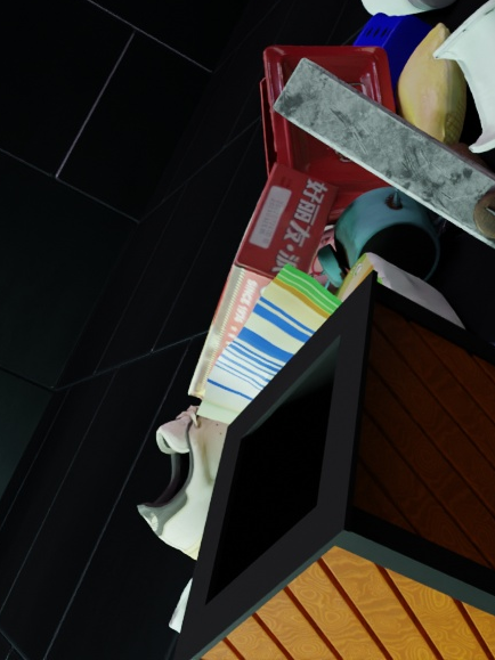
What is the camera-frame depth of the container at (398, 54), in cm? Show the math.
Edge pixels: (432, 26), (392, 89)
Physical size parallel to the image plane ≈ 8.1 cm
Size in the image = √((432 - 392)² + (89 - 26)²) = 75 px
Focal length ≈ 1050 px
Depth = focal length × physical size / size in the image = 1050 × 8.1 / 75 = 113.4 cm
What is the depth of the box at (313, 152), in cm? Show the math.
Edge pixels: (328, 45), (328, 222)
Physical size parallel to the image plane ≈ 17.2 cm
Size in the image = 222 - 45 = 177 px
Depth = focal length × physical size / size in the image = 1050 × 17.2 / 177 = 102.0 cm
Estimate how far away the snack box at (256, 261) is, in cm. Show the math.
Edge pixels: (294, 169), (198, 398)
Physical size parallel to the image plane ≈ 21.8 cm
Size in the image = √((294 - 198)² + (398 - 169)²) = 248 px
Depth = focal length × physical size / size in the image = 1050 × 21.8 / 248 = 92.3 cm
